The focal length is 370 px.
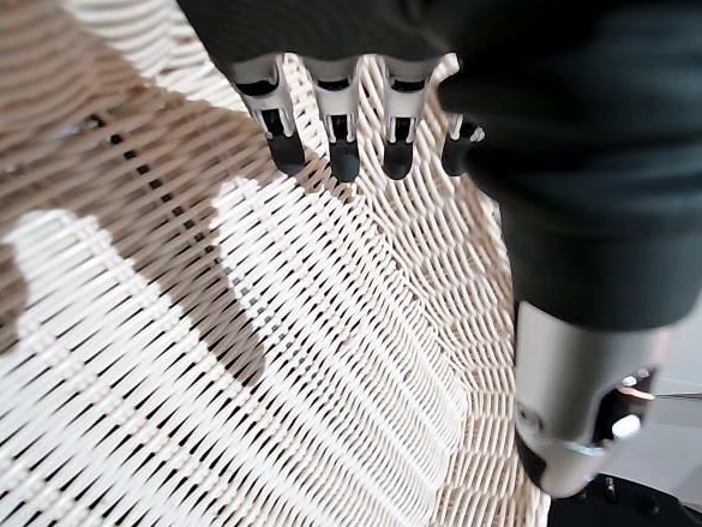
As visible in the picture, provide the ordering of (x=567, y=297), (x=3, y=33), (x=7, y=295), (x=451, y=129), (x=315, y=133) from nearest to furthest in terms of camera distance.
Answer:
(x=567, y=297) < (x=3, y=33) < (x=7, y=295) < (x=451, y=129) < (x=315, y=133)

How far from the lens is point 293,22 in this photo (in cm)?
7.0

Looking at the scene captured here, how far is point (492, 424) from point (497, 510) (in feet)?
0.189

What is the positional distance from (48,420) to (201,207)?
85mm

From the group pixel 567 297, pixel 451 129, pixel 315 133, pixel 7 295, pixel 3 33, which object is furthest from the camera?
pixel 315 133

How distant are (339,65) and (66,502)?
0.150 m

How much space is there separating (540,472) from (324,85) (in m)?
0.113

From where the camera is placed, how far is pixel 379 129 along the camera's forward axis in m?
0.197

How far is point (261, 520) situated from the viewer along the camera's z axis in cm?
16.0

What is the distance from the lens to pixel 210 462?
147 millimetres

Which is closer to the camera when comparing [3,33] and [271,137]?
[3,33]

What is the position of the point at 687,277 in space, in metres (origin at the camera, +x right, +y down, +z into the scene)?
(0.049, 0.002, 0.055)

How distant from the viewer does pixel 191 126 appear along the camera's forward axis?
15.0cm

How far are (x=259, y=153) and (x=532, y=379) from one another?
144 mm

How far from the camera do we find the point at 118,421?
125mm

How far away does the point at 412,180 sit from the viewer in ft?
0.677

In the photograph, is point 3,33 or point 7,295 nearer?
point 3,33

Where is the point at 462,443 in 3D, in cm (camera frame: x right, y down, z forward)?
(8.4, 13.6, 28.1)

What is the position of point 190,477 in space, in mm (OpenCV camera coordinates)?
(-61, 81, 141)

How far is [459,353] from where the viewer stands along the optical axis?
27.9cm

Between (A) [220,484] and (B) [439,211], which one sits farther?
(B) [439,211]

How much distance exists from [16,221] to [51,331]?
3.4 cm

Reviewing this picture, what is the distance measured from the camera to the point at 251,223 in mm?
167
